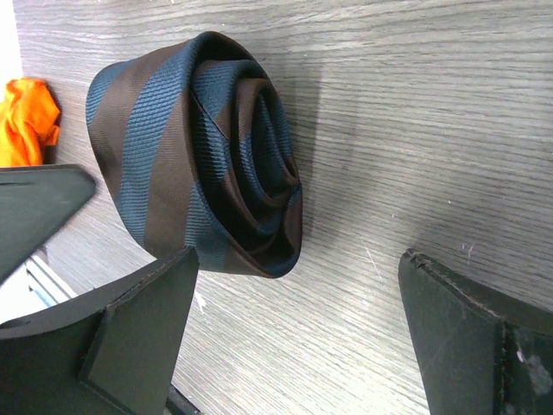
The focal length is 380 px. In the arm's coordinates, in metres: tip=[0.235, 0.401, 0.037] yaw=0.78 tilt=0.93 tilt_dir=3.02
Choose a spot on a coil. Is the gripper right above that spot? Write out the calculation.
Coil: at (200, 147)
Going straight down, the gripper lands at: (337, 241)
Gap right in the image ≈ -0.019 m
Gap up in the image ≈ 0.043 m
Image right, in the arm's axes = (cos(yaw), sin(yaw)) = (cos(0.78), sin(0.78)) = (0.711, 0.703)
Image up, in the arm's axes = (-sin(yaw), cos(yaw)) = (-0.703, 0.711)
Move = gap right × image right + gap up × image up = -0.019 × (0.711, 0.703) + 0.043 × (-0.703, 0.711) = (-0.044, 0.017) m
Goal = tip + move = (0.235, 0.401) + (-0.044, 0.017) = (0.191, 0.418) m
Length of the move = √((-0.044)² + 0.017²) = 0.047 m
Lined up (within 0.02 m)? 0.047 ≥ 0.02, so no
